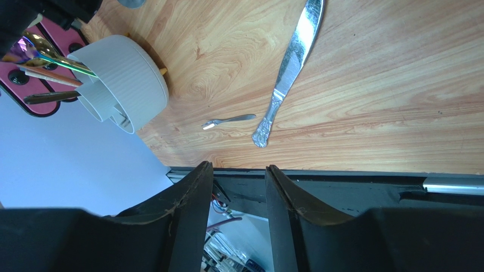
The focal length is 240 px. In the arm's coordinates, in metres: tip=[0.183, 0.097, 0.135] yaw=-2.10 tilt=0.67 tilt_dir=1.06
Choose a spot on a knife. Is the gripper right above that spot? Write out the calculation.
Knife: pixel (290, 62)
Going straight down, the gripper lands at: (328, 66)
Offset right in the image ~ -0.034 m
Offset up in the image ~ -0.009 m
Image right, in the arm's axes = (cos(yaw), sin(yaw)) = (cos(-2.10), sin(-2.10)) = (-0.505, -0.863)
Image up, in the arm's axes = (-sin(yaw), cos(yaw)) = (0.863, -0.505)
Move = offset right * image right + offset up * image up = -0.034 * (-0.505, -0.863) + (-0.009) * (0.863, -0.505) = (0.009, 0.034) m
Goal = tip + move = (0.183, 0.097) + (0.009, 0.034) = (0.192, 0.131) m
Length of the move = sqrt(0.009**2 + 0.034**2) = 0.035 m
Lined up (within 0.02 m)? 0.035 >= 0.02, so no
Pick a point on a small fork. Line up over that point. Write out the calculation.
Small fork: pixel (227, 120)
Going straight down, the gripper lands at: (328, 66)
Offset right in the image ~ -0.125 m
Offset up in the image ~ -0.152 m
Image right, in the arm's axes = (cos(yaw), sin(yaw)) = (cos(-2.10), sin(-2.10)) = (-0.505, -0.863)
Image up, in the arm's axes = (-sin(yaw), cos(yaw)) = (0.863, -0.505)
Move = offset right * image right + offset up * image up = -0.125 * (-0.505, -0.863) + (-0.152) * (0.863, -0.505) = (-0.068, 0.185) m
Goal = tip + move = (0.183, 0.097) + (-0.068, 0.185) = (0.115, 0.282) m
Length of the move = sqrt((-0.068)**2 + 0.185**2) = 0.197 m
Lined up before the move (within 0.02 m)? 0.197 >= 0.02, so no
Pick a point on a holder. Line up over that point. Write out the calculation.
Holder: pixel (122, 79)
Going straight down, the gripper lands at: (328, 66)
Offset right in the image ~ -0.252 m
Offset up in the image ~ -0.087 m
Image right, in the arm's axes = (cos(yaw), sin(yaw)) = (cos(-2.10), sin(-2.10)) = (-0.505, -0.863)
Image up, in the arm's axes = (-sin(yaw), cos(yaw)) = (0.863, -0.505)
Move = offset right * image right + offset up * image up = -0.252 * (-0.505, -0.863) + (-0.087) * (0.863, -0.505) = (0.052, 0.261) m
Goal = tip + move = (0.183, 0.097) + (0.052, 0.261) = (0.235, 0.358) m
Length of the move = sqrt(0.052**2 + 0.261**2) = 0.266 m
Lined up before the move (within 0.02 m)? 0.266 >= 0.02, so no
